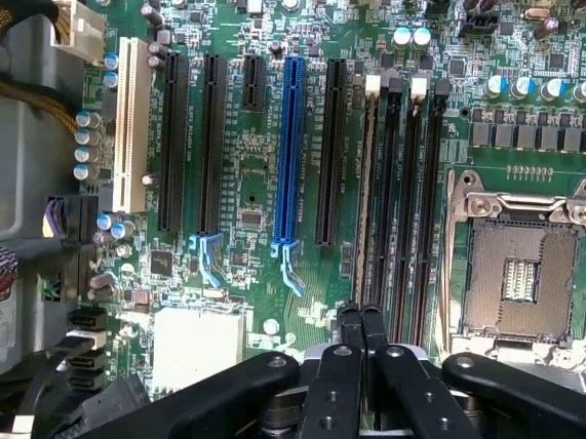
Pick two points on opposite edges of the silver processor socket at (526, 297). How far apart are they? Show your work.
Physical size ≈ 8.1 cm
Edges: (521, 362), (534, 195)
Size in pixels = √((534 − 521)² + (362 − 195)²) = 168 px
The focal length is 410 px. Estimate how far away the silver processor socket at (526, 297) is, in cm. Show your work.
Depth = focal length × physical size ÷ size in pixels = 410 × 8.1 ÷ 168 = 19.8 cm
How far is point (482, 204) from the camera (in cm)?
19.0
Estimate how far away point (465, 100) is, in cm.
19.4
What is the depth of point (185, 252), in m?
0.213
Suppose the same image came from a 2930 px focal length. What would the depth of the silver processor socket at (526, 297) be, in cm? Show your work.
Depth = focal length × physical size ÷ size in pixels = 2930 × 8.1 ÷ 168 = 141.3 cm
